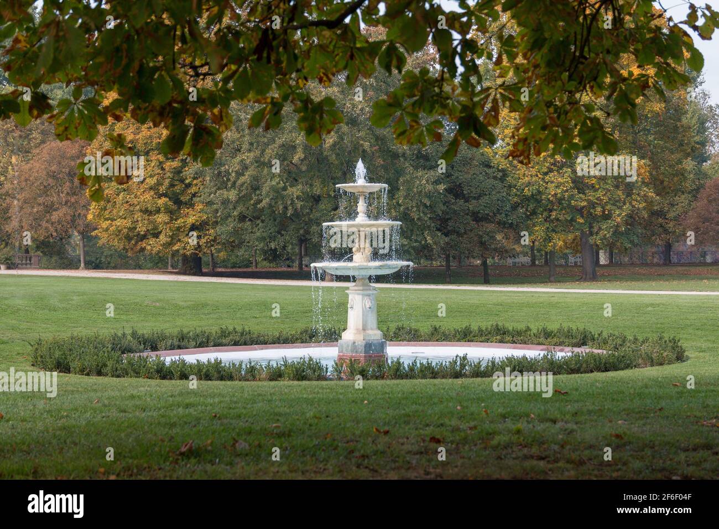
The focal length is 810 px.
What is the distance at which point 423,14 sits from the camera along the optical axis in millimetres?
4125

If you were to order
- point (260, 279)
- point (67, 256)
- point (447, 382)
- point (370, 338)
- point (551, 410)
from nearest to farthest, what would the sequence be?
point (551, 410), point (447, 382), point (370, 338), point (260, 279), point (67, 256)

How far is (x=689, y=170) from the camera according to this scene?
49250 mm

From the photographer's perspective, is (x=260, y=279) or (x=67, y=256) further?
(x=67, y=256)

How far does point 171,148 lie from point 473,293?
24.8 meters

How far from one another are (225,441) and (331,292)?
82.3 ft

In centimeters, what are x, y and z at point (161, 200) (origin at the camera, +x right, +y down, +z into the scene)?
(-1040, -338, 4250)

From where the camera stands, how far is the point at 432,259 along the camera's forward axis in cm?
4859

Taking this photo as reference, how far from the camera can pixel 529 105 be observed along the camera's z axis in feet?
21.4

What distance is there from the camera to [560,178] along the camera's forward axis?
41.5 metres

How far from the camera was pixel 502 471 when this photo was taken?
558cm

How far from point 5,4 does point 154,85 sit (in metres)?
1.21

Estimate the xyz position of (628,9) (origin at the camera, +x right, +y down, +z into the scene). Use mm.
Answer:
(2514, -2384, 7586)

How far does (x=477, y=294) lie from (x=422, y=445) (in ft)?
75.8

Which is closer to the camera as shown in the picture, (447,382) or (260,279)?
(447,382)

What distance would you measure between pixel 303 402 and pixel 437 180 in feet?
115

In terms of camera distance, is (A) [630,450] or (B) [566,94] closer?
(A) [630,450]

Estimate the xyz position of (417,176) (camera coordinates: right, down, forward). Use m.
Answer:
(2.80, -4.28, 39.31)

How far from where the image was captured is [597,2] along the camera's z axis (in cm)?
709

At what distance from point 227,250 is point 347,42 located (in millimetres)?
39601

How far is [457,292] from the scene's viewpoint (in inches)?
1196

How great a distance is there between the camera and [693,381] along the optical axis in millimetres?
9703

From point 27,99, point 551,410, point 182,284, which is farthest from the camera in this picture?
point 182,284
